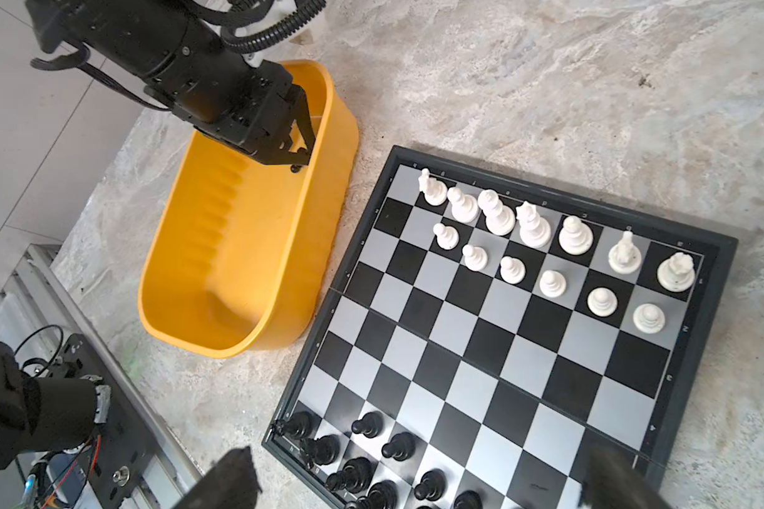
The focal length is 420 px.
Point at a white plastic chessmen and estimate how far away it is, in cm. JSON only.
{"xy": [674, 273], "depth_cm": 23.6}
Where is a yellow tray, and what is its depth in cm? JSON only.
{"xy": [240, 249], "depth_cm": 43.2}
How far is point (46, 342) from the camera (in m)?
0.525
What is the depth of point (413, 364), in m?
0.299
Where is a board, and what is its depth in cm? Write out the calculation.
Position in the image: (516, 380)
Endpoints: (317, 314), (675, 432)
Size in pixels = √((675 − 317)² + (432 − 314)²) = 377 px
Real size ≈ 25.1 cm
Depth = focal length × real size ÷ size in pixels = 420 × 25.1 ÷ 377 = 28.0 cm
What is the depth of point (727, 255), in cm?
23.9
